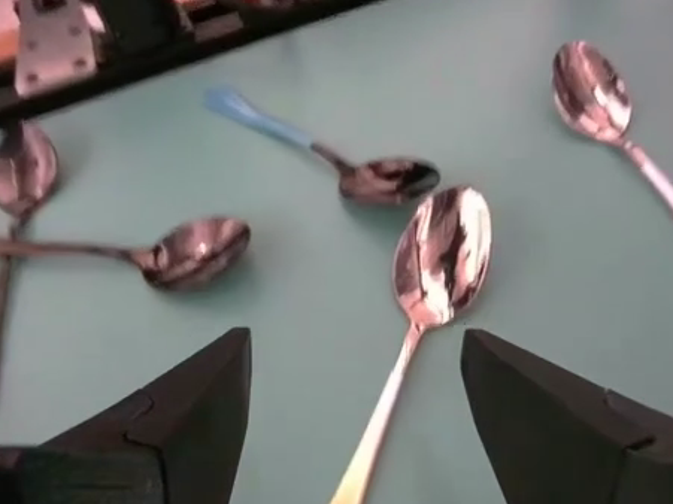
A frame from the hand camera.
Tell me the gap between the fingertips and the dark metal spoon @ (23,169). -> About 22.3 cm
